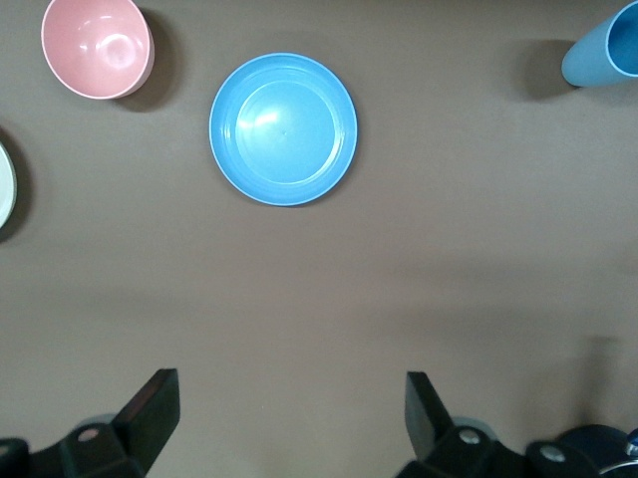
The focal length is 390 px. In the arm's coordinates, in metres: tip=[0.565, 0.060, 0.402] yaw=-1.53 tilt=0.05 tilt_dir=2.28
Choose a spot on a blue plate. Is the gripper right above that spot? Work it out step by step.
Blue plate: at (283, 129)
Where the gripper would land: (322, 240)
Gap right in the image ~ -0.053 m
Gap up in the image ~ 0.156 m
Image right, in the arm's axes = (cos(yaw), sin(yaw)) = (cos(-1.53), sin(-1.53)) = (0.041, -0.999)
Image up, in the arm's axes = (-sin(yaw), cos(yaw)) = (0.999, 0.041)
Move = gap right * image right + gap up * image up = -0.053 * (0.041, -0.999) + 0.156 * (0.999, 0.041) = (0.154, 0.059) m
Goal = tip + move = (0.565, 0.060) + (0.154, 0.059) = (0.719, 0.119) m
Distance to move = sqrt(0.154**2 + 0.059**2) = 0.165 m
Lined up (within 0.02 m)? 0.165 >= 0.02, so no
